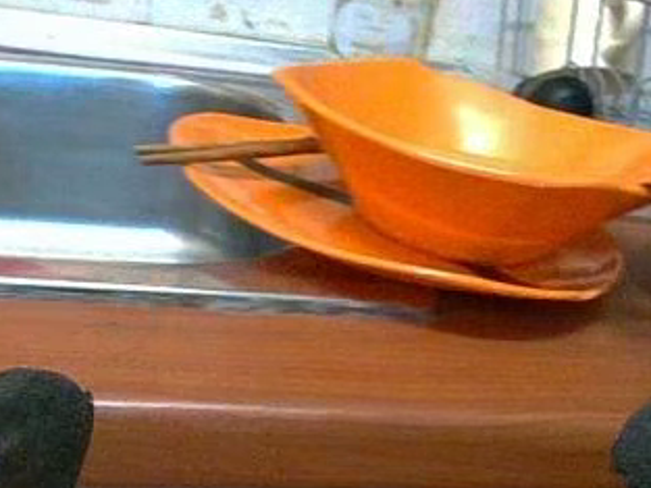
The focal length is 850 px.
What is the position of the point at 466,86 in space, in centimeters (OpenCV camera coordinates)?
(7.8, -8.6, 47.8)

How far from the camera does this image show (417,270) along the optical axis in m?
0.31

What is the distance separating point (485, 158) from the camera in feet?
1.51

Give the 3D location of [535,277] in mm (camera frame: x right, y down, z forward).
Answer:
(91, 15, 368)

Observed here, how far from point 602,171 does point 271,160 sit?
168 millimetres

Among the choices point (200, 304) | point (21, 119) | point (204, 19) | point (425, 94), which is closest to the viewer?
point (200, 304)

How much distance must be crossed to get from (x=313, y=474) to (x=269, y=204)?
0.490 ft

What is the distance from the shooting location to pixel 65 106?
65.8cm

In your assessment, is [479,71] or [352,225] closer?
[352,225]

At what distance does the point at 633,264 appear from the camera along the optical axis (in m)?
0.43

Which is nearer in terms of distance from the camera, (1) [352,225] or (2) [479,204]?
(2) [479,204]

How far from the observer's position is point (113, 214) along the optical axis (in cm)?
69.0

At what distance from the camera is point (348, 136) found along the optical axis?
12.98 inches

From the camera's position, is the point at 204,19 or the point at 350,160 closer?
the point at 350,160

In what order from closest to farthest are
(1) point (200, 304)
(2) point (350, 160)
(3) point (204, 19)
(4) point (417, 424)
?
1. (4) point (417, 424)
2. (1) point (200, 304)
3. (2) point (350, 160)
4. (3) point (204, 19)

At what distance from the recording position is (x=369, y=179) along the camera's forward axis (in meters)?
0.35

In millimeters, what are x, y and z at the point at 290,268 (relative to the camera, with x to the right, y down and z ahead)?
(-15, 11, 351)

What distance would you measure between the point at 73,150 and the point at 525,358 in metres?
0.46

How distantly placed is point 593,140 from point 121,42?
426 mm

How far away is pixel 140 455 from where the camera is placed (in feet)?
0.83

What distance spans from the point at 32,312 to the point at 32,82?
408 mm

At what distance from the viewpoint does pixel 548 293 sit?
0.32 metres

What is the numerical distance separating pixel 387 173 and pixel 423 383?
0.09m
